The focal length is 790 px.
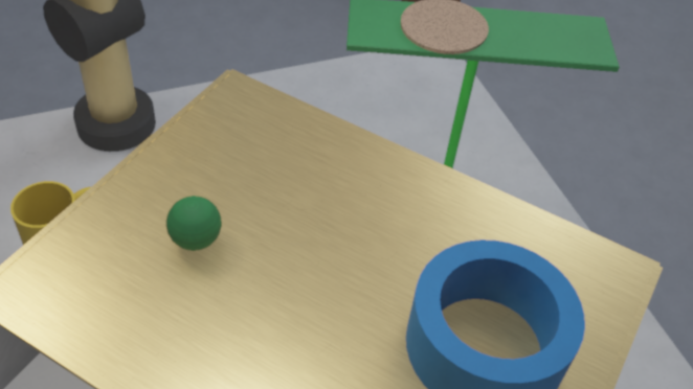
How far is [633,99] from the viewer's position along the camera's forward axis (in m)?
2.208

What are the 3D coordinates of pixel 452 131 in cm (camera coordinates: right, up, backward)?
(12.3, 7.4, -91.4)

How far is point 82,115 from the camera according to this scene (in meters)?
1.030

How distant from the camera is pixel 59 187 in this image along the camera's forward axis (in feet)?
2.848

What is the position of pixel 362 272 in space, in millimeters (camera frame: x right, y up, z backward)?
(12, -57, -572)

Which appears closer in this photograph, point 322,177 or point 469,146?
point 322,177

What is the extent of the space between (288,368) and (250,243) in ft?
0.354

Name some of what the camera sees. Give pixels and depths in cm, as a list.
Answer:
- ball [194,223]: 54.7 cm
- coaster [444,26]: 80.6 cm

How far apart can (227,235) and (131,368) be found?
12.4cm

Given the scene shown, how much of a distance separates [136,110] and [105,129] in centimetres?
5.2

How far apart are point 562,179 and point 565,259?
1.440 metres

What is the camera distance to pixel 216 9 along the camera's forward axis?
2.362 m

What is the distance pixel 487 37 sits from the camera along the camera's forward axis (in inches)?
31.71

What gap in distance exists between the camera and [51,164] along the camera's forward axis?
1.015 m

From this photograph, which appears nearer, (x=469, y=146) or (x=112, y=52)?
(x=112, y=52)

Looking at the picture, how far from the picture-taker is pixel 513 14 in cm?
83.6

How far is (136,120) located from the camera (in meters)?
1.030
